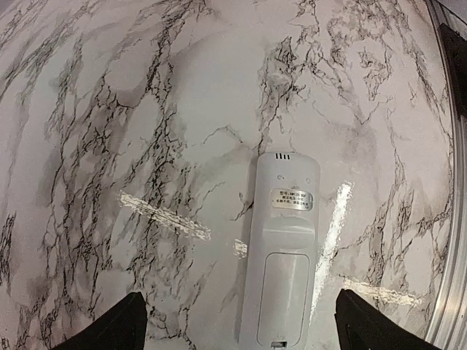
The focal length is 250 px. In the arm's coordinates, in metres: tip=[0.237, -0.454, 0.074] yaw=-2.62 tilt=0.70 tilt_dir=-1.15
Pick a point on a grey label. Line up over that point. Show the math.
Grey label: at (284, 198)
Going straight down, the gripper lands at: (233, 286)
Offset right in the image ≈ 0.031 m
Offset up in the image ≈ 0.056 m
Image right, in the arm's axes = (cos(yaw), sin(yaw)) = (cos(-2.62), sin(-2.62)) = (-0.867, -0.498)
Image up, in the arm's axes = (-sin(yaw), cos(yaw)) = (0.498, -0.867)
Move = offset right × image right + offset up × image up = 0.031 × (-0.867, -0.498) + 0.056 × (0.498, -0.867) = (0.001, -0.064) m
Goal = tip + move = (0.237, -0.454) + (0.001, -0.064) = (0.238, -0.518) m
Distance to move = √(0.001² + (-0.064)²) = 0.064 m
Lined up to begin with (within 0.02 m)? 0.064 ≥ 0.02, so no
